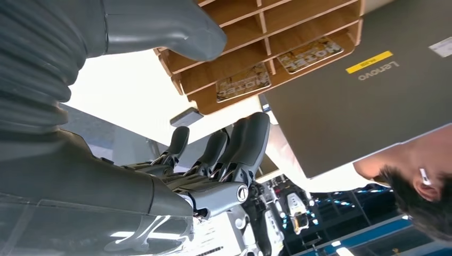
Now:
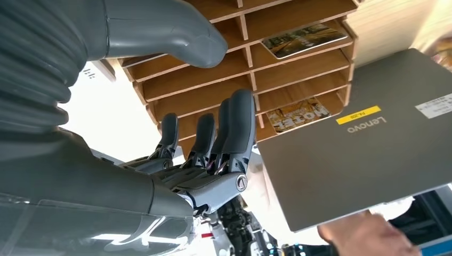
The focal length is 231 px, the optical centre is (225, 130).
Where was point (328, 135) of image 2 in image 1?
[339, 85]
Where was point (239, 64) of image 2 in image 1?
[248, 4]
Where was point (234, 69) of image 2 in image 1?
[243, 9]
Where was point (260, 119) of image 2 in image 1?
[272, 64]
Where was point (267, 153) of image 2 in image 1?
[278, 109]
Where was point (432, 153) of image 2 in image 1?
[447, 91]
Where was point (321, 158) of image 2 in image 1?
[333, 108]
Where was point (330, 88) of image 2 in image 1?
[340, 25]
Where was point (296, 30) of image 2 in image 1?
out of view
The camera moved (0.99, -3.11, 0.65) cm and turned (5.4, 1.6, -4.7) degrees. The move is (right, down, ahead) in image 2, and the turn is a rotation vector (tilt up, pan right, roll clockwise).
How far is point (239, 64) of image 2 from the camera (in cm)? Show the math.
In image 1: (248, 4)
Lens distortion: small
With the camera's turn undone = (248, 4) rotated by (-5.4, -1.6, 4.7) degrees = (250, 33)
Parallax in y = 33 - 64 = -31 px
Pixels from centre = 33 - 130 = -97 px
Depth = (focal length * move down - pixels from centre * move ahead) / parallax = (231 * (-3.11) - (-97) * 0.65) / (-31) = (-718.41 - (-63.05)) / (-31) = -655.36 / (-31) = 21.1 cm
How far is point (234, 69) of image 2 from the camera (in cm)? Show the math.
In image 1: (243, 9)
Lens distortion: small
With the camera's turn undone = (243, 9) rotated by (-5.4, -1.6, 4.7) degrees = (244, 37)
Parallax in y = 37 - 69 = -32 px
Pixels from centre = 37 - 130 = -93 px
Depth = (focal length * move down - pixels from centre * move ahead) / parallax = (231 * (-3.11) - (-93) * 0.65) / (-32) = (-718.41 - (-60.45)) / (-32) = -657.96 / (-32) = 20.6 cm
